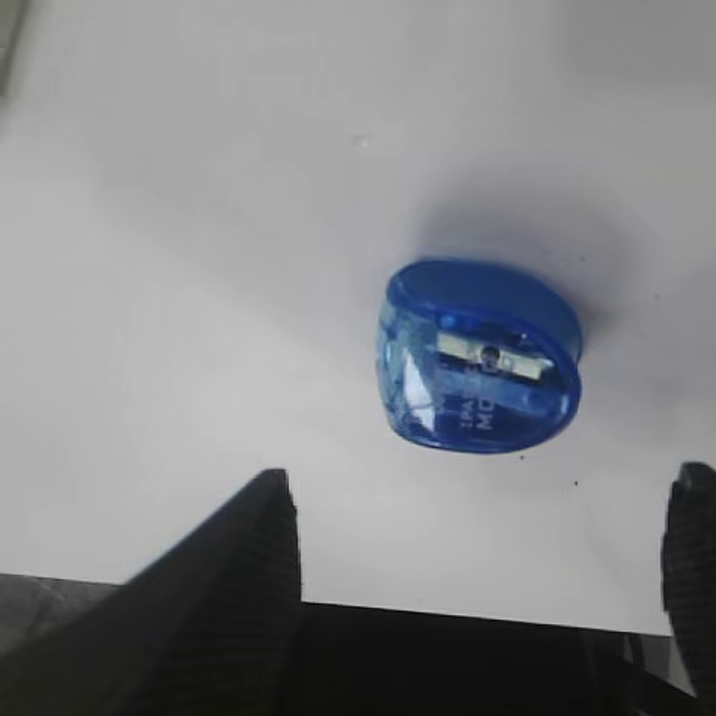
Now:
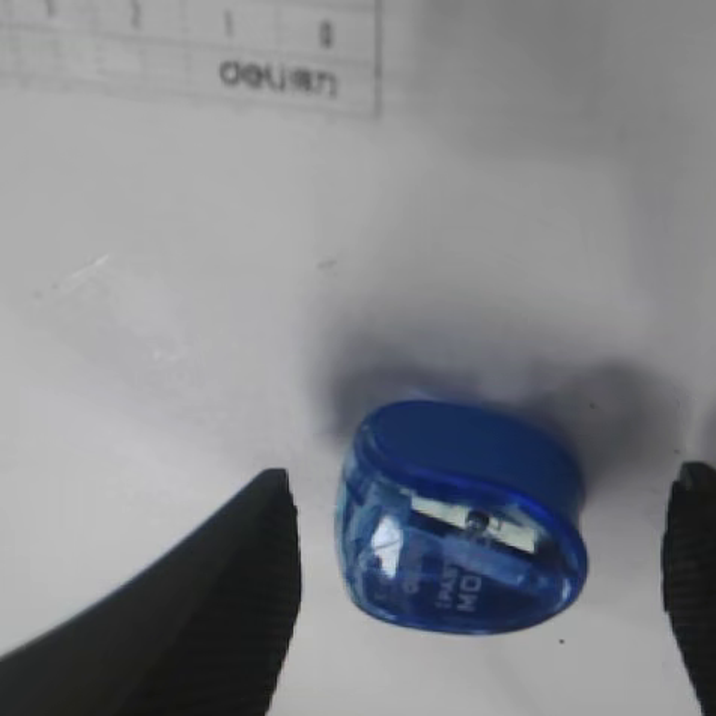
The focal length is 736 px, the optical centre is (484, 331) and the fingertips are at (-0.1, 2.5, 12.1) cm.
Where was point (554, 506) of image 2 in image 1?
[555, 339]
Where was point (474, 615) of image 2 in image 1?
[490, 435]
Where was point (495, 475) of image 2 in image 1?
[506, 310]
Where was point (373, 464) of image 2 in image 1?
[404, 305]
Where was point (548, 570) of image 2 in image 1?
[549, 392]
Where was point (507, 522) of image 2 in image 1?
[515, 354]
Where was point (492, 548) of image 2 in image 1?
[503, 378]
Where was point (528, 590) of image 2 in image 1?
[534, 411]
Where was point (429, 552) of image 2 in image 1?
[452, 381]
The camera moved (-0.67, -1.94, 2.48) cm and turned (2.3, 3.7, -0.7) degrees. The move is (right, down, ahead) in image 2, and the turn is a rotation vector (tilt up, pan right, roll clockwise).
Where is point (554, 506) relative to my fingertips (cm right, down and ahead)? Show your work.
In image 1: (555, 339)
Lens distortion: small
Corrected for the turn = (555, 339) rotated by (-2.3, -3.7, 0.7) degrees = (507, 369)
Disparity in y = 369 - 506 = -137 px
Pixels from centre = 369 - 331 = 38 px
Depth = (focal length * move down - pixels from centre * move ahead) / disparity = (736 * (-1.94) - 38 * 2.48) / (-137) = (-1427.84 - 94.24) / (-137) = -1522.08 / (-137) = 11.1 cm
Right of the camera = (x - centre x) * depth / focal length = (554 - 484) * 11.1 / 736 = 1.1 cm
Down from the camera = (y - centre y) * depth / focal length = (506 - 331) * 11.1 / 736 = 2.6 cm
Offset = (right, down, depth) - fingertips = (1.1, 2.6, 11.1) - (-0.1, 2.5, 12.1) = (1.2, 0.1, -1.0) cm
Would the fingertips close on that exact spot? yes
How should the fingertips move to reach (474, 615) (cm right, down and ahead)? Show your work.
In image 1: (490, 435)
Lens distortion: small
Corrected for the turn = (490, 435) rotated by (-2.3, -3.7, 0.7) degrees = (441, 465)
Disparity in y = 465 - 615 = -150 px
Pixels from centre = 465 - 331 = 134 px
Depth = (focal length * move down - pixels from centre * move ahead) / disparity = (736 * (-1.94) - 134 * 2.48) / (-150) = (-1427.84 - 332.32) / (-150) = -1760.16 / (-150) = 11.7 cm
Right of the camera = (x - centre x) * depth / focal length = (474 - 484) * 11.7 / 736 = -0.2 cm
Down from the camera = (y - centre y) * depth / focal length = (615 - 331) * 11.7 / 736 = 4.5 cm
Offset = (right, down, depth) - fingertips = (-0.2, 4.5, 11.7) - (-0.1, 2.5, 12.1) = (-0.1, 2.0, -0.4) cm
Would the fingertips close on that exact spot? maybe
